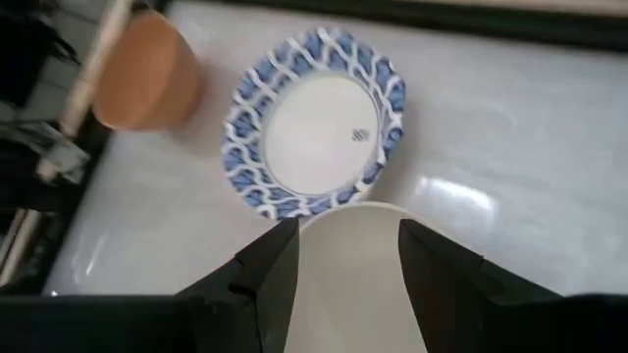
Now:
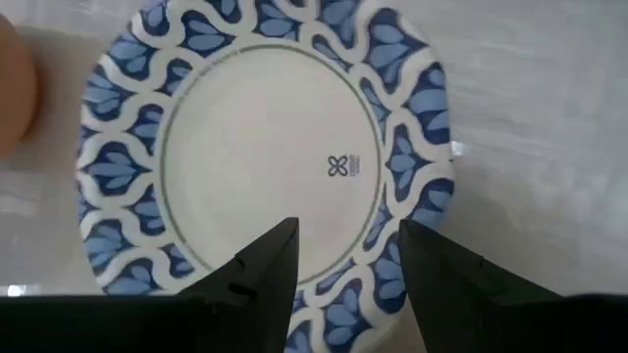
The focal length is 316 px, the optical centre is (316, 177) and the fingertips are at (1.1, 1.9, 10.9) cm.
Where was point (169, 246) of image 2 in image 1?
[261, 169]
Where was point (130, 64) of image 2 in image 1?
[263, 74]
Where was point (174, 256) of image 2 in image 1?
[263, 173]
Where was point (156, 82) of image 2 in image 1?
[273, 86]
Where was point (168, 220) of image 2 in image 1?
[263, 157]
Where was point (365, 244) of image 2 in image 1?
[364, 179]
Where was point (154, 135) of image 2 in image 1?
[265, 113]
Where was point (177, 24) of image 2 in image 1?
[290, 58]
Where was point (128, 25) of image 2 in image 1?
[267, 55]
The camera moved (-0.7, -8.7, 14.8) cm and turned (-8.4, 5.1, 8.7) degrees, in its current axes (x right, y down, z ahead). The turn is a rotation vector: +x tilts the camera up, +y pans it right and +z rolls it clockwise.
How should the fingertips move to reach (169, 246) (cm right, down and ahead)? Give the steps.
Same point in image 1: (261, 169)
Lens distortion: small
Without the rotation = (261, 169) rotated by (8.4, -5.1, -8.7) degrees = (226, 133)
Parallax in y = 133 - 246 = -113 px
Pixels from centre = 133 - 177 = -44 px
Depth = (focal length × move down - pixels from centre × move ahead) / parallax = (316 × (-8.7) - (-44) × 14.8) / (-113) = (-2749.2 - (-651.2)) / (-113) = -2098 / (-113) = 18.6 cm
Right of the camera = (x - centre x) × depth / focal length = (169 - 316) × 18.6 / 316 = -8.7 cm
Down from the camera = (y - centre y) × depth / focal length = (246 - 177) × 18.6 / 316 = 4.1 cm
From the fingertips = (right, down, depth) - fingertips = (-8.7, 4.1, 18.6) - (1.1, 1.9, 10.9) = (-9.8, 2.2, 7.7) cm
Between the fingers? no
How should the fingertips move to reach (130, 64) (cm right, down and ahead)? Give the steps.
Same point in image 1: (263, 74)
Lens distortion: small
Without the rotation = (263, 74) rotated by (8.4, -5.1, -8.7) degrees = (209, 29)
Parallax in x = 209 - 130 = 79 px
Pixels from centre = 209 - 316 = -107 px
Depth = (focal length × move right - pixels from centre × move ahead) / parallax = (316 × (-0.7) - (-107) × 14.8) / 79 = (-221.2 - (-1583.6)) / 79 = 1362.4 / 79 = 17.2 cm
Right of the camera ≈ -10.3 cm
Down from the camera ≈ -6.3 cm
From the fingertips = (right, down, depth) - fingertips = (-10.3, -6.3, 17.2) - (1.1, 1.9, 10.9) = (-11.4, -8.2, 6.3) cm
Between the fingers? no
